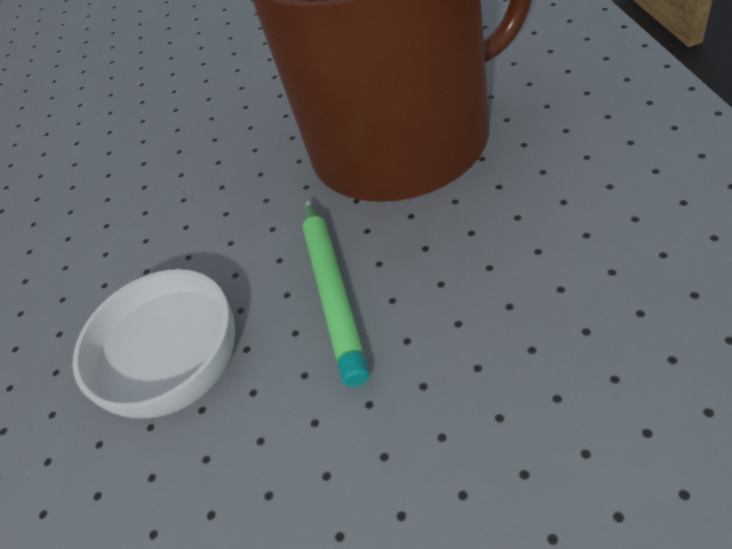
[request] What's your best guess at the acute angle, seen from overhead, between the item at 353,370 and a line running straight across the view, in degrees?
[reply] ~76°
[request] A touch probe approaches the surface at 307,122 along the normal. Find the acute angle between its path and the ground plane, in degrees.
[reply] ~1°
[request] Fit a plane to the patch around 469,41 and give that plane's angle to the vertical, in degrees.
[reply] ~0°
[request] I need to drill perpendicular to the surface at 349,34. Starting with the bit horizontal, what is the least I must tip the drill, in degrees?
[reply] ~0°
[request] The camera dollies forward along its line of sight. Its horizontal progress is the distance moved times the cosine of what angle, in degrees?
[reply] ~50°
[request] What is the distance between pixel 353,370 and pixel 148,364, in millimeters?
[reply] ~88 millimeters
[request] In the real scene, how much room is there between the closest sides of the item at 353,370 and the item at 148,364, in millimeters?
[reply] ~36 millimeters
